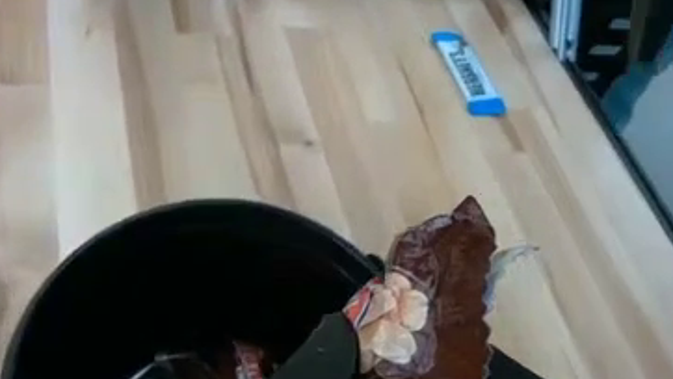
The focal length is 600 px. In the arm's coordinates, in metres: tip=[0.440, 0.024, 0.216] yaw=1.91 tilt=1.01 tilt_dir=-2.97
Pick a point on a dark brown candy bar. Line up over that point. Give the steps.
Dark brown candy bar: at (430, 329)
Going straight down, the gripper lands at: (393, 342)
Error right in the picture ≈ -0.003 m
Error up in the picture ≈ -0.009 m (as if seen from straight overhead; perspective puts the point's pixel above the landing spot)
Picture right, in the arm's axes = (cos(yaw), sin(yaw)) = (cos(1.91), sin(1.91)) = (-0.333, 0.943)
Picture up, in the arm's axes = (-sin(yaw), cos(yaw)) = (-0.943, -0.333)
Move = error right · picture right + error up · picture up = -0.003 · (-0.333, 0.943) + (-0.009) · (-0.943, -0.333) = (0.009, 0.000) m
Target = tip + move = (0.440, 0.024) + (0.009, 0.000) = (0.449, 0.024) m
Distance to move = √(0.009² + 0.000²) = 0.009 m
Lined up to begin with (within 0.02 m)? 0.009 < 0.02, so yes
